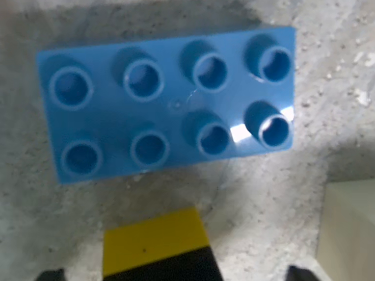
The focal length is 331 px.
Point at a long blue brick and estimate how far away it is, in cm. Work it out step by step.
Pixel: (168, 102)
Endpoints: (46, 118), (295, 88)
Span in the image = √((295 - 46)² + (118 - 88)²) = 251 px
Real span ≈ 6.3 cm
Depth = focal length × real span / span in the image = 331 × 6.3 / 251 = 8.3 cm
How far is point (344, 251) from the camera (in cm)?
11.1
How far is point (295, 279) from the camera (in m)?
0.088
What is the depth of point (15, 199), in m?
0.101
